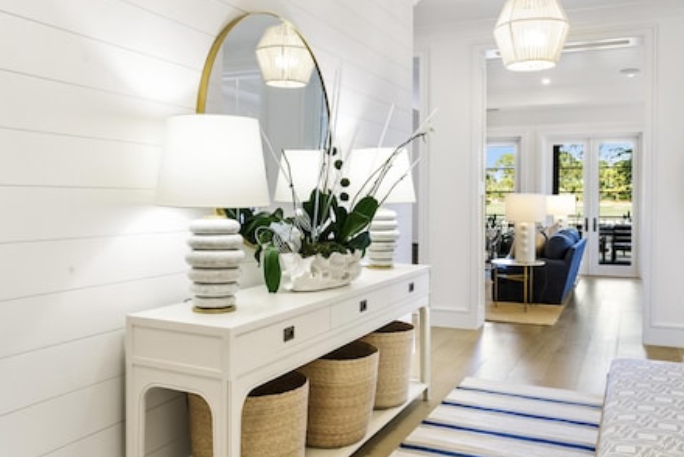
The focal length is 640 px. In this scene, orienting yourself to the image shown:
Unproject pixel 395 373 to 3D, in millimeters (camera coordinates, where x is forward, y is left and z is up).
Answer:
(3031, -255, -688)

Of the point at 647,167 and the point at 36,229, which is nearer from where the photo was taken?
the point at 36,229

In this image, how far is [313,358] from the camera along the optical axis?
2246mm

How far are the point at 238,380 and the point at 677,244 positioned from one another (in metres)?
3.93

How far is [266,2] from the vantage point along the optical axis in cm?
273

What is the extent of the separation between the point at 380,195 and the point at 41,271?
6.36 ft

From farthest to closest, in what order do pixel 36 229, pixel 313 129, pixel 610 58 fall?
pixel 610 58 > pixel 313 129 > pixel 36 229

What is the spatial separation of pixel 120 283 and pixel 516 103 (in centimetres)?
790

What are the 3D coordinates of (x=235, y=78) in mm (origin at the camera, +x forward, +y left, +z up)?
(2492, 417, 589)

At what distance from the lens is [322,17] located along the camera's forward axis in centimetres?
323

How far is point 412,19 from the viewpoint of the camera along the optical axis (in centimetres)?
476

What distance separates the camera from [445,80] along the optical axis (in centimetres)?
522

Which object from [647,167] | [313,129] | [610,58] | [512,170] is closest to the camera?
[313,129]

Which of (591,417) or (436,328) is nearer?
(591,417)

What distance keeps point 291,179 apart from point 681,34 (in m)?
3.43

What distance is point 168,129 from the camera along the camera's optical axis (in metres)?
1.96

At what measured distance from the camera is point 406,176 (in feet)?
11.0

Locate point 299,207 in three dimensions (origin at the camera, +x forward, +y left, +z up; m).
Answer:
(2.79, 0.19, 0.09)

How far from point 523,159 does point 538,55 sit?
20.7 ft

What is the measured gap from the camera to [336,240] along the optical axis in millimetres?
2526

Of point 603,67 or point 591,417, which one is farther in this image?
point 603,67

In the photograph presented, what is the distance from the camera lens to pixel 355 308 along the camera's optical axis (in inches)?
101

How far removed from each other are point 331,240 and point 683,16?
3.55m
